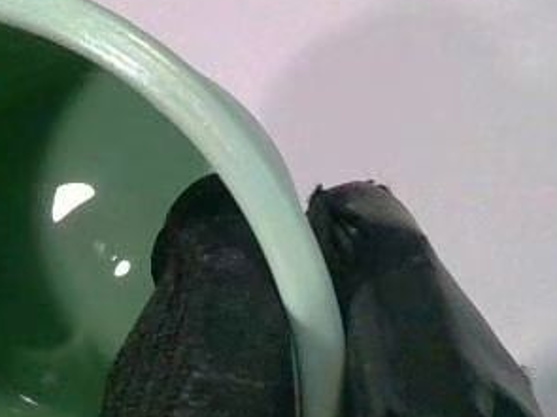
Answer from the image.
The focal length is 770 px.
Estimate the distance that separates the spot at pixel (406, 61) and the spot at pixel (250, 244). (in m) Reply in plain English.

The 3D distance between the spot at pixel (406, 61) and the spot at pixel (250, 244) comes to 0.247 m.

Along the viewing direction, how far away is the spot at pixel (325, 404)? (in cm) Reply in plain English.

The distance between the lens and the spot at pixel (325, 404) is 6.5 cm.

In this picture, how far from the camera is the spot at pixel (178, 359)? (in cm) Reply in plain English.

The spot at pixel (178, 359) is at a depth of 6.0 cm.

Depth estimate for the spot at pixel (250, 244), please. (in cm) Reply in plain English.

Along the camera's viewing axis, the spot at pixel (250, 244) is 6.9 cm out.

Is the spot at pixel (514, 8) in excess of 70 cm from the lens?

No

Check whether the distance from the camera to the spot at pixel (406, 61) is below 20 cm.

No

